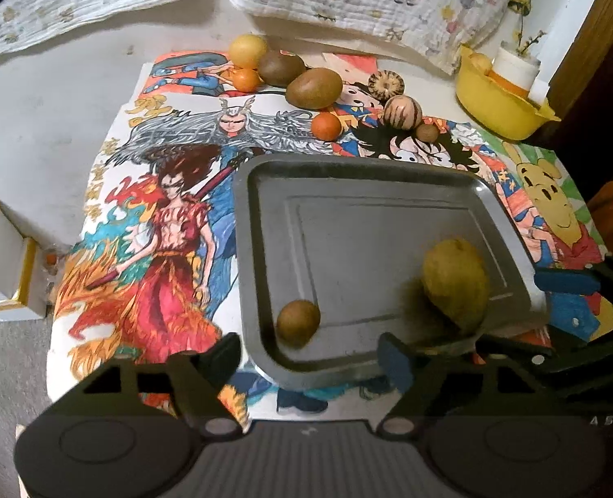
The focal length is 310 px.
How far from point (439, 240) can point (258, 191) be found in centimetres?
17.8

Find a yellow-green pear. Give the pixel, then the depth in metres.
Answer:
[455, 285], 0.196 metres

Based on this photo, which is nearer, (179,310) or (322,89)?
(179,310)

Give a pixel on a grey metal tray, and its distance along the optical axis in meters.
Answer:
(347, 185), 0.290 meters

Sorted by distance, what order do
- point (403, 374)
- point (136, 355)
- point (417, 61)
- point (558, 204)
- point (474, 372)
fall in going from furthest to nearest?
point (417, 61)
point (558, 204)
point (136, 355)
point (403, 374)
point (474, 372)

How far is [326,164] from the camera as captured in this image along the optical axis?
0.935ft

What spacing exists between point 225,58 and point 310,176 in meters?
0.294

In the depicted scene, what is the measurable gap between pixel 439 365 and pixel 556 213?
0.464 meters

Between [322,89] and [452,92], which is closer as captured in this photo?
[322,89]

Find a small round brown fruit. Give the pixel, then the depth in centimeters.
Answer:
(297, 322), 18.5 centimeters

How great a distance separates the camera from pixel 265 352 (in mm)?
178

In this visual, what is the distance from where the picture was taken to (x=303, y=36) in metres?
0.394

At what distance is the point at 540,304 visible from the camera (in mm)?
242

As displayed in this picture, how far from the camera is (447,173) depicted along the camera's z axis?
319 mm

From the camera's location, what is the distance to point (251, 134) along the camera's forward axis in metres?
0.310

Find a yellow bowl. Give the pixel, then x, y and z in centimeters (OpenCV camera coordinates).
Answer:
[499, 104], at (30.6, -23.7, 37.1)

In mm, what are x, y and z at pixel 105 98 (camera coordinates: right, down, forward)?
(-371, -286, 418)

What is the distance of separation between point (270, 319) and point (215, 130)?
217 mm

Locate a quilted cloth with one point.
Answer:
(368,6)

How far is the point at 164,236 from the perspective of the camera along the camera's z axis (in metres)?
0.231

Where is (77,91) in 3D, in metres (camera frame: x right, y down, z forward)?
(-0.423, -0.299, 0.380)

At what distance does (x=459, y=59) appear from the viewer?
1.449 feet
